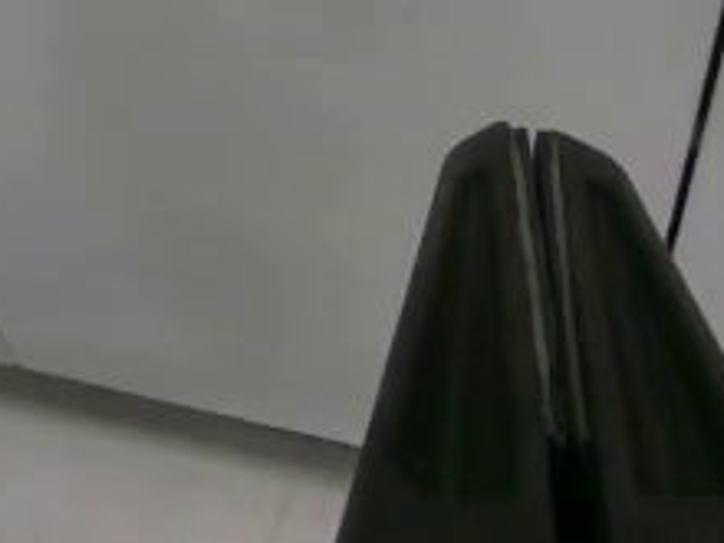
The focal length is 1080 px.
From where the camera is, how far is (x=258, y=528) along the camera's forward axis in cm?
75.8

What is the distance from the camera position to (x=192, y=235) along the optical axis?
1.797ft

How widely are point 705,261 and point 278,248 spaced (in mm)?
206

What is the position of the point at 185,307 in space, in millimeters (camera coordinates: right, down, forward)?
(-96, 20, 616)

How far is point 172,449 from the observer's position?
79.5cm

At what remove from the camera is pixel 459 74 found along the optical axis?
1.314 ft

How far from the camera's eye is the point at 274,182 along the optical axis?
1.609 feet

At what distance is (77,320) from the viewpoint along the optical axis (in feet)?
2.200

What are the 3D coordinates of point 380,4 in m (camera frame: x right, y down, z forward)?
(0.007, -0.095, 0.380)

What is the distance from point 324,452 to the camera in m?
0.786

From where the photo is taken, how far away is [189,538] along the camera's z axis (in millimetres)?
758

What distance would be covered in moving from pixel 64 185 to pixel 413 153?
19.2 cm

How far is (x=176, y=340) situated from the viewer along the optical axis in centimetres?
65.8

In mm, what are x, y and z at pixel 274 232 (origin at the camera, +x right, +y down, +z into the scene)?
(-40, -19, 526)
